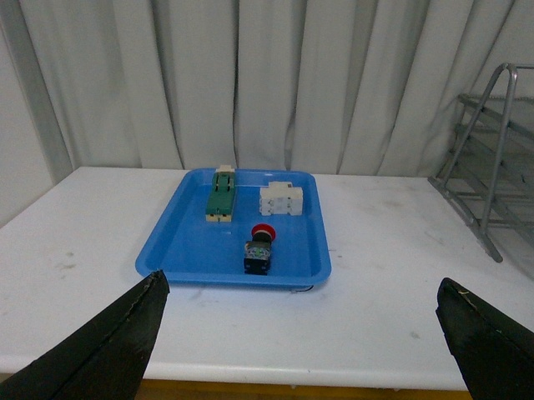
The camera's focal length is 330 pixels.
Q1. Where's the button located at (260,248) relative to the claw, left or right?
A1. left

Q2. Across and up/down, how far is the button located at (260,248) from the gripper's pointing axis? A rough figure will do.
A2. left by 0.02 m / down by 0.22 m

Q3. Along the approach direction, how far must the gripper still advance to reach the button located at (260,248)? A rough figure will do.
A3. 0.30 m

